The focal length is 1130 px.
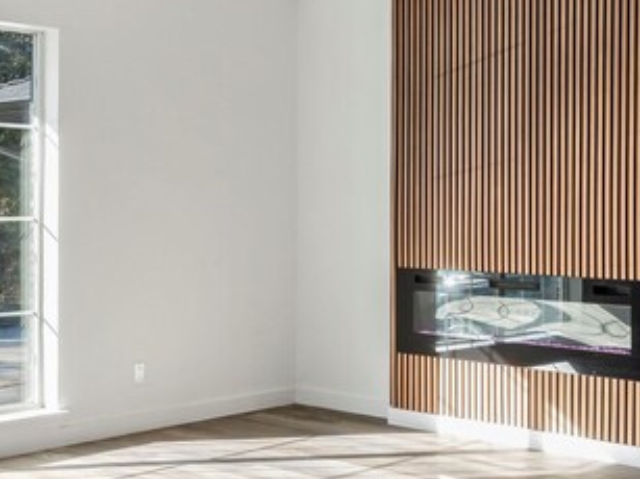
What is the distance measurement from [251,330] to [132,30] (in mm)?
2037

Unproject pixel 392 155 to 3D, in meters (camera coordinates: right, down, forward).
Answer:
(0.44, -0.51, 6.78)

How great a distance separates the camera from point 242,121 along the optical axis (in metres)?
7.13

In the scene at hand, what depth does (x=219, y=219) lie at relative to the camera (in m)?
7.03

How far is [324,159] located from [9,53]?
2134 mm

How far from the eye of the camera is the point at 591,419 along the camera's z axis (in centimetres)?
583

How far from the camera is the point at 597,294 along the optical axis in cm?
583

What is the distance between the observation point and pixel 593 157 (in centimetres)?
581

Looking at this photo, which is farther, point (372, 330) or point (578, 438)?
point (372, 330)

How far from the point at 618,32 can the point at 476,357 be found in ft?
6.46

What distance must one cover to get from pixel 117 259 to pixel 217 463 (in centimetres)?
138

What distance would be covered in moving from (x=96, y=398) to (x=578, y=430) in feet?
8.67

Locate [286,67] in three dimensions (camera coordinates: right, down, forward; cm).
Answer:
(-22, -113, 740)

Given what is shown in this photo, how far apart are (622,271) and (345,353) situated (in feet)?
6.88

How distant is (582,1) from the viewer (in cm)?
582

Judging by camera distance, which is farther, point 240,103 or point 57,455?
point 240,103

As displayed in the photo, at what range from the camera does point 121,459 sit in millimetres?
5916

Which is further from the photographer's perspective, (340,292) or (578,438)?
(340,292)

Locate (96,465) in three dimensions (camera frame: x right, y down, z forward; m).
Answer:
(-1.12, 1.13, 5.78)

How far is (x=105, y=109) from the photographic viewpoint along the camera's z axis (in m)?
6.38

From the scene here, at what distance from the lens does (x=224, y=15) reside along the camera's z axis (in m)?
6.98
